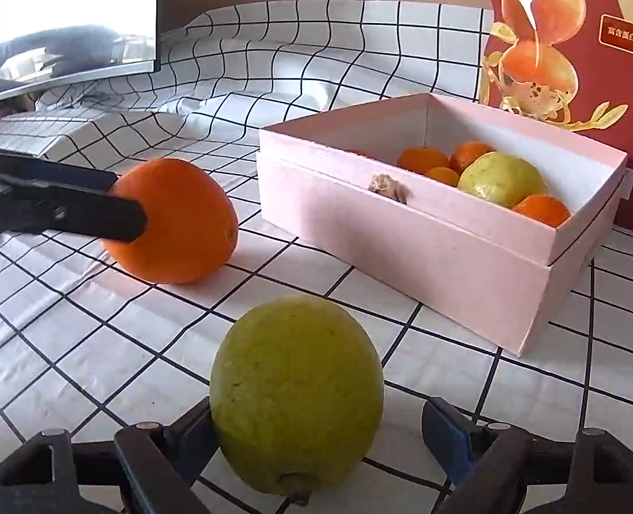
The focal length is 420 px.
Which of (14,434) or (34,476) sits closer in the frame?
(34,476)

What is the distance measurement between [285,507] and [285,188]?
0.196m

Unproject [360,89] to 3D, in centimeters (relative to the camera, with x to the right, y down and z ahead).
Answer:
(4.7, -18.4, 44.9)

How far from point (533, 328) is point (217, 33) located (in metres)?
0.581

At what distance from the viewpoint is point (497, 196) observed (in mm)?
240

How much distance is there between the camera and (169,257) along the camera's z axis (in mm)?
210

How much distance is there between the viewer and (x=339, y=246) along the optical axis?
10.25 inches

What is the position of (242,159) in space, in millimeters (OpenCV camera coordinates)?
(-75, -101, 431)

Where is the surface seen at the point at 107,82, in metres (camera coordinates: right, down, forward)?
(-0.359, -0.311, 0.646)

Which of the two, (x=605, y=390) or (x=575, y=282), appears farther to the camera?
(x=575, y=282)

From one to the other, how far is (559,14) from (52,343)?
16.91 inches

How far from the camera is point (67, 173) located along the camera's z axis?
0.668 feet

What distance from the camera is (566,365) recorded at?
183mm

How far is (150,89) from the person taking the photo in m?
0.620

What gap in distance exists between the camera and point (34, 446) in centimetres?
7.0

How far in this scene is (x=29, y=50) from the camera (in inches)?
24.58

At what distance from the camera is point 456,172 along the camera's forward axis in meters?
0.323

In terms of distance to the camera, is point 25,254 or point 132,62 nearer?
point 25,254

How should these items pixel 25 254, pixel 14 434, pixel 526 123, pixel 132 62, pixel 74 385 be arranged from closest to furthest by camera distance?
pixel 14 434 → pixel 74 385 → pixel 25 254 → pixel 526 123 → pixel 132 62

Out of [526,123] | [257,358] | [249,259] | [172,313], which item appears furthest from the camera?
[526,123]

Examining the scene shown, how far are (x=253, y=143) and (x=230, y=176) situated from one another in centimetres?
9.6

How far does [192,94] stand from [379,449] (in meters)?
0.541

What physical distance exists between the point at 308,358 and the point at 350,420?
19mm
